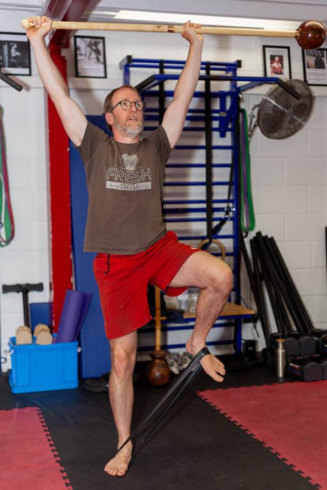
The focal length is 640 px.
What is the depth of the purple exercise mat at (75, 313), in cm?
473.8
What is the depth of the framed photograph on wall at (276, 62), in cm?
564.8
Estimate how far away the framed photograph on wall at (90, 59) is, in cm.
519.5
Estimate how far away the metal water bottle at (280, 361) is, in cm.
496.1
